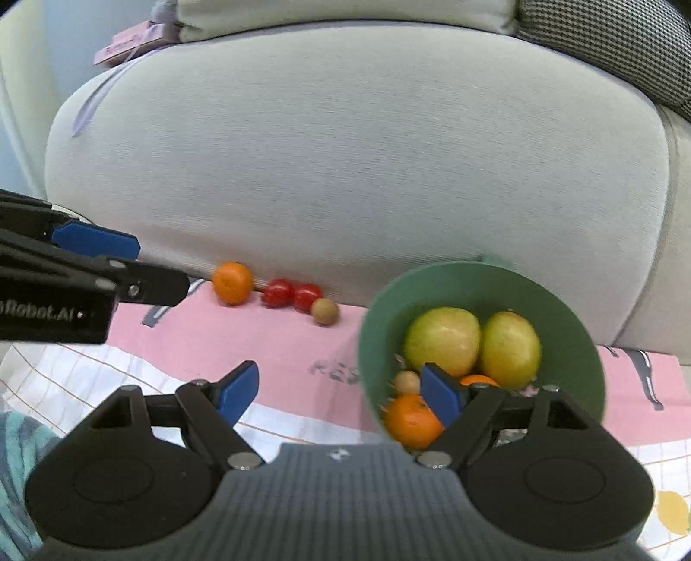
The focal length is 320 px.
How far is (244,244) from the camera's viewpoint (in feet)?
1.104

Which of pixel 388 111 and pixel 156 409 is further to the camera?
pixel 388 111

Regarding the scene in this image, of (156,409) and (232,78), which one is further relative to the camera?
(232,78)

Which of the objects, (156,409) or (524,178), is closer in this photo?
(156,409)

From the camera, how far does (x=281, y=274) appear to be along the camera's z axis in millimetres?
346

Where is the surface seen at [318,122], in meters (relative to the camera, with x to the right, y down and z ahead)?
(-0.025, -0.148, 0.257)

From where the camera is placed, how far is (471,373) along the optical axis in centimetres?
25.7

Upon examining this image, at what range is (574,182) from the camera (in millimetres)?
226

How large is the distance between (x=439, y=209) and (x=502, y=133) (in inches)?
3.59

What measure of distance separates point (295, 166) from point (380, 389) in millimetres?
211

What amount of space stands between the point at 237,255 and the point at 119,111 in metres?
0.256

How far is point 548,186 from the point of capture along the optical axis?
23.5 cm

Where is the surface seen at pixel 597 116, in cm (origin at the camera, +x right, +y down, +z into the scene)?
(22.3, -15.3, 18.8)

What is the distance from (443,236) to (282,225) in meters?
0.158

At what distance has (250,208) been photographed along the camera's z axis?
1.027 ft

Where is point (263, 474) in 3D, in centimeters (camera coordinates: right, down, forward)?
(-1.6, 3.5, 5.3)

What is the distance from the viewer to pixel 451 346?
24.6 centimetres

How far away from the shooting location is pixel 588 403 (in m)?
0.200

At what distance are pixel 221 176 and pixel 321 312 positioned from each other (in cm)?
17.6

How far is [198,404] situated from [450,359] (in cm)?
21.1

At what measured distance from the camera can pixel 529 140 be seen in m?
0.223
